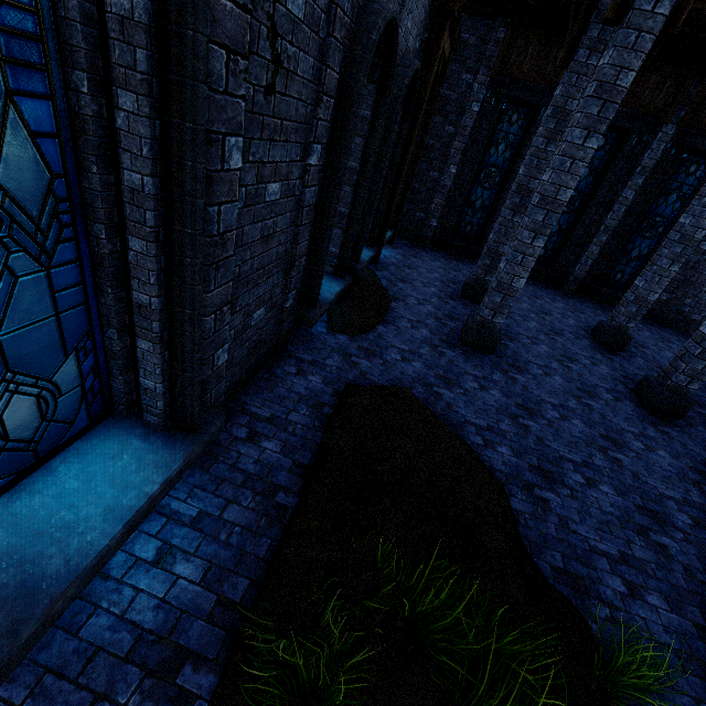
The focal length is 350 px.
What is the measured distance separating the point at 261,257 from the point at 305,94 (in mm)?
1708

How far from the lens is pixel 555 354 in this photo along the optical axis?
8.60 m

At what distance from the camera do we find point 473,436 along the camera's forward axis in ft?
17.3

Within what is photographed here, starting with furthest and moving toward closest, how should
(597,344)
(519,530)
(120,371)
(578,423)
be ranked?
(597,344) > (578,423) > (519,530) > (120,371)

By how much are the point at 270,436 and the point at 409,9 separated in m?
7.52

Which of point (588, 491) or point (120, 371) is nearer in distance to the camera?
point (120, 371)

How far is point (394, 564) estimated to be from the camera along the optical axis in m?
3.08

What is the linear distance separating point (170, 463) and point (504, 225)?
9334mm

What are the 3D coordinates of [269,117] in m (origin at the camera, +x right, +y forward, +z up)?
(-0.74, 3.16, 2.11)

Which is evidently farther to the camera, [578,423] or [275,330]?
[578,423]

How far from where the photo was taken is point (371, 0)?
440 cm

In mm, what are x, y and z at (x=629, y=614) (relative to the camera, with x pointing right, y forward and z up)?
(2787, 3561, -2643)

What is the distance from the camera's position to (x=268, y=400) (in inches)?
189

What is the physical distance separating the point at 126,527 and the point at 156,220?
2.16 meters

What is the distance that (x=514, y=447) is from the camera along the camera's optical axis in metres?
5.30

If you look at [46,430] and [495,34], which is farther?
[495,34]

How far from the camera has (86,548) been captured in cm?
234

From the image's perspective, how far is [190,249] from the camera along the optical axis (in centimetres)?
236

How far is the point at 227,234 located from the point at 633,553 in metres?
5.72

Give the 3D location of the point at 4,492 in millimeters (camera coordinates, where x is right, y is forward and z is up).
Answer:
(-2372, 2406, -951)

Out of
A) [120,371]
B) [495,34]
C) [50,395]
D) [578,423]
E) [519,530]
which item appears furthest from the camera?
[495,34]

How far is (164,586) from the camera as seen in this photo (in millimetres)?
2795

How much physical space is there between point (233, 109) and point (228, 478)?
3.31 meters
